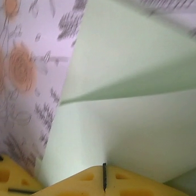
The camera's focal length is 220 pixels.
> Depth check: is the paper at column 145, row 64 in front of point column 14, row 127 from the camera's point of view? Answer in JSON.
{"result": true}
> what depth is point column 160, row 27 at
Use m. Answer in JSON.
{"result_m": 0.068}
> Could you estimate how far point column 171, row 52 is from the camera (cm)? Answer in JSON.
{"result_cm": 6.7}
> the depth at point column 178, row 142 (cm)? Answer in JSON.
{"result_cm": 6.8}
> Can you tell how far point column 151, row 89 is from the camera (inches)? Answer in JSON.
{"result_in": 2.9}
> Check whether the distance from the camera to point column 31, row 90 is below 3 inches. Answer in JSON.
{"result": false}
